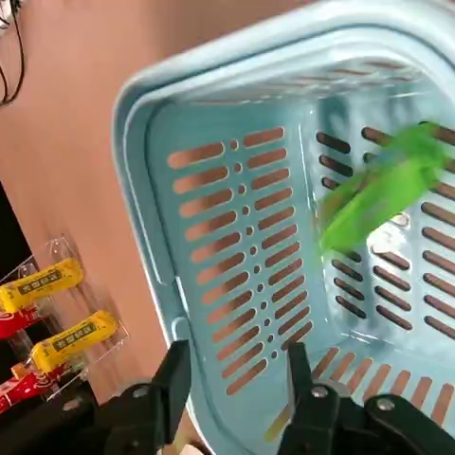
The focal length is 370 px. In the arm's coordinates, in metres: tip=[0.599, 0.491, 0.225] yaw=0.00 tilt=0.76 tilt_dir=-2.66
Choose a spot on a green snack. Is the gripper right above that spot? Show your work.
Green snack: pixel (406, 170)
Spot straight below the gripper: (417, 207)
Offset right in the picture ≈ -0.004 m
Offset up in the picture ≈ 0.038 m
Picture right, in the arm's axes = (cos(yaw), sin(yaw)) = (cos(0.00), sin(0.00)) = (1.000, 0.000)
Picture up, in the arm's axes = (-sin(yaw), cos(yaw)) = (0.000, 1.000)
Move = offset right × picture right + offset up × picture up = -0.004 × (1.000, 0.000) + 0.038 × (0.000, 1.000) = (-0.004, 0.038) m
Target = tip + move = (0.599, 0.491) + (-0.004, 0.038) = (0.595, 0.529) m
Distance to move = √((-0.004)² + 0.038²) = 0.038 m
Lined up (within 0.02 m)? 0.038 ≥ 0.02, so no
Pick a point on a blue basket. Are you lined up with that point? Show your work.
Blue basket: pixel (237, 132)
Spot straight below the gripper: (417, 207)
Offset right in the picture ≈ -0.126 m
Offset up in the picture ≈ 0.059 m
Picture right, in the arm's axes = (cos(yaw), sin(yaw)) = (cos(0.00), sin(0.00)) = (1.000, 0.000)
Picture up, in the arm's axes = (-sin(yaw), cos(yaw)) = (0.000, 1.000)
Move = offset right × picture right + offset up × picture up = -0.126 × (1.000, 0.000) + 0.059 × (0.000, 1.000) = (-0.126, 0.059) m
Target = tip + move = (0.599, 0.491) + (-0.126, 0.059) = (0.473, 0.550) m
Distance to move = √((-0.126)² + 0.059²) = 0.139 m
Lined up (within 0.02 m)? 0.139 ≥ 0.02, so no
